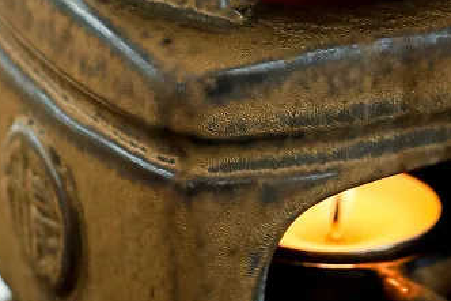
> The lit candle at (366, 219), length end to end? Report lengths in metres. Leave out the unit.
0.037
